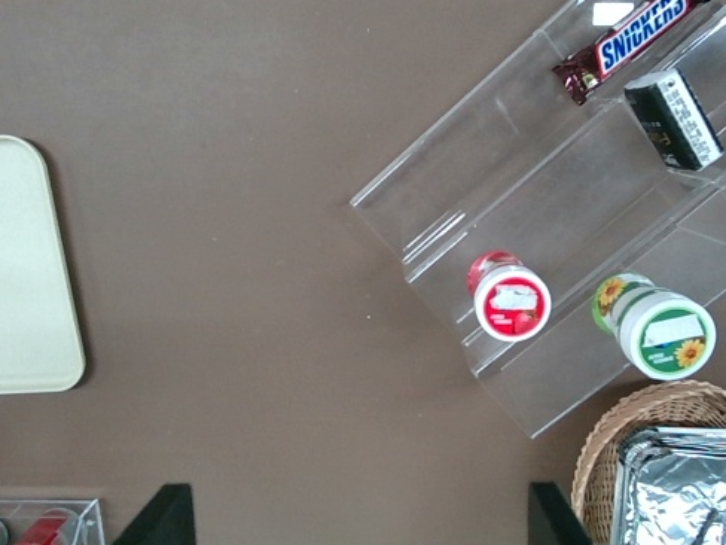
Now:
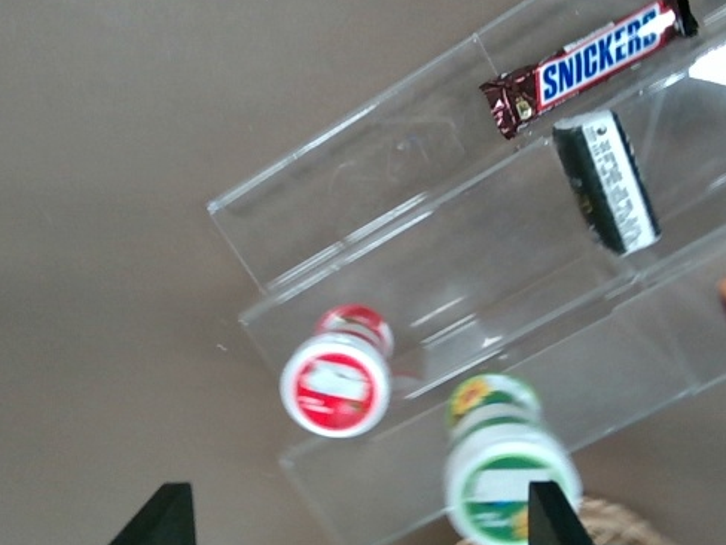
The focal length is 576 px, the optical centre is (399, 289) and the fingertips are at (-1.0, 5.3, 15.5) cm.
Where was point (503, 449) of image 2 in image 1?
[661, 306]
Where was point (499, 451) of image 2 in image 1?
[658, 308]
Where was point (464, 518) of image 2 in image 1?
[642, 361]
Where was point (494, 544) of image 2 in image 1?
[665, 376]
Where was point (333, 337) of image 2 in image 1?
[504, 268]
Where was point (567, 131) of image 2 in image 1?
[644, 89]
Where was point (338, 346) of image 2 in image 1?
[511, 272]
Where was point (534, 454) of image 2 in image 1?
[683, 306]
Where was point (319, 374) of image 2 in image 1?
[502, 295]
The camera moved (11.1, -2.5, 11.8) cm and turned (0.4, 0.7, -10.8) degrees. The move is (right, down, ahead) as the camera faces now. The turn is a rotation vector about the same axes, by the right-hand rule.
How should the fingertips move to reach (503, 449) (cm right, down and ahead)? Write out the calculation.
Same point in image 1: (661, 306)
Lens distortion: small
With the camera's turn undone = (661, 306) rotated by (-0.4, -0.7, 10.8) degrees = (645, 358)
Disparity in x = 645 - 503 = 142 px
Pixels from centre = 645 - 399 = 246 px
Depth = (focal length * move right - pixels from centre * move ahead) / disparity = (576 * 11.1 - 246 * 11.8) / 142 = (6393.6 - 2902.8) / 142 = 3490.8 / 142 = 24.6 cm
Right of the camera = (x - centre x) * depth / focal length = (503 - 399) * 24.6 / 576 = 4.4 cm
Down from the camera = (y - centre y) * depth / focal length = (449 - 289) * 24.6 / 576 = 6.8 cm
Offset = (right, down, depth) - fingertips = (4.4, 6.8, 24.6) - (-1.0, 5.3, 15.5) = (5.4, 1.5, 9.1) cm
Between the fingers? no
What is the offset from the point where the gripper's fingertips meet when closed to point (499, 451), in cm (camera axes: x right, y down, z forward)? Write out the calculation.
Same point in image 1: (658, 308)
Lens distortion: small
With the camera's turn undone = (658, 308) rotated by (-0.4, -0.7, 10.8) degrees = (641, 359)
Disparity in x = 641 - 499 = 142 px
Pixels from centre = 641 - 399 = 242 px
Depth = (focal length * move right - pixels from centre * move ahead) / disparity = (576 * 11.1 - 242 * 11.8) / 142 = (6393.6 - 2855.6) / 142 = 3538 / 142 = 24.9 cm
Right of the camera = (x - centre x) * depth / focal length = (499 - 399) * 24.9 / 576 = 4.3 cm
Down from the camera = (y - centre y) * depth / focal length = (451 - 289) * 24.9 / 576 = 7.0 cm
Offset = (right, down, depth) - fingertips = (4.3, 7.0, 24.9) - (-1.0, 5.3, 15.5) = (5.3, 1.7, 9.4) cm
Between the fingers? no
